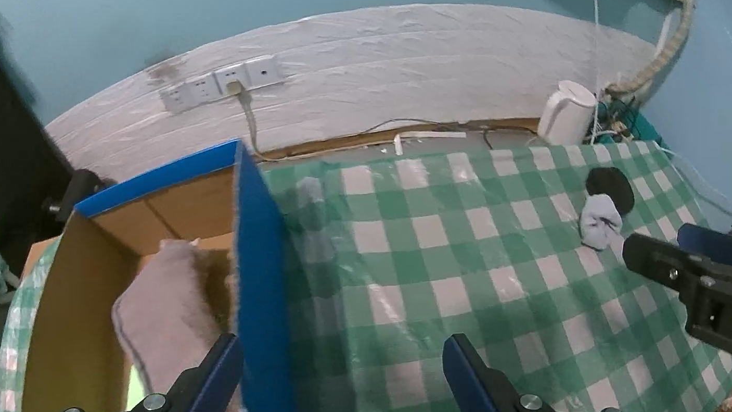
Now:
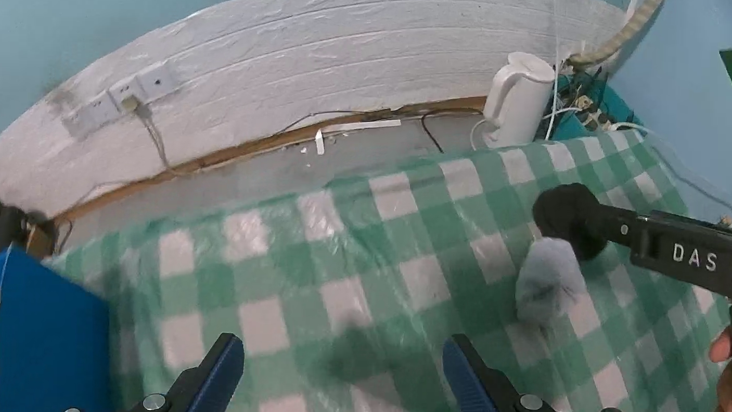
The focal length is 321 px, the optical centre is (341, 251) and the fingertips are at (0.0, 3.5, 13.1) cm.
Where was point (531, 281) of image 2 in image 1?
[590, 215]
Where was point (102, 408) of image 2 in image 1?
[284, 290]
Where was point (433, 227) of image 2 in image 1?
[528, 184]
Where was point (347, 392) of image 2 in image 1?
[488, 276]
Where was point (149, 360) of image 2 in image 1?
[343, 248]
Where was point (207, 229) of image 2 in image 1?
[383, 167]
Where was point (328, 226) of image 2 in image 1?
[467, 174]
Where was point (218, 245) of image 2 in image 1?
[392, 178]
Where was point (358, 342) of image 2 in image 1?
[492, 246]
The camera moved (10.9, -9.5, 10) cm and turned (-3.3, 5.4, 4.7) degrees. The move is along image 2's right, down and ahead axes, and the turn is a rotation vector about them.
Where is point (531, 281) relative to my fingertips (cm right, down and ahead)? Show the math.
Same point in image 1: (590, 215)
Lens distortion: too large to triangulate
Estimated depth ≈ 18.8 cm
Right of the camera ≈ 12.8 cm
Down from the camera ≈ 2.0 cm
Offset = (right, down, depth) - fingertips = (12.8, 2.0, 18.8) - (0.0, 3.5, 13.1) = (12.8, -1.5, 5.7) cm
Between the fingers? no
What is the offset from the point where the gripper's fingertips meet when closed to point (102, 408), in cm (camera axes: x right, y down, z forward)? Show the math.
Same point in image 1: (284, 290)
Lens distortion: too large to triangulate
Estimated depth ≈ 16.9 cm
Right of the camera ≈ -18.1 cm
Down from the camera ≈ 11.8 cm
Offset = (right, down, depth) - fingertips = (-18.1, 11.8, 16.9) - (0.0, 3.5, 13.1) = (-18.1, 8.3, 3.8) cm
Between the fingers? no
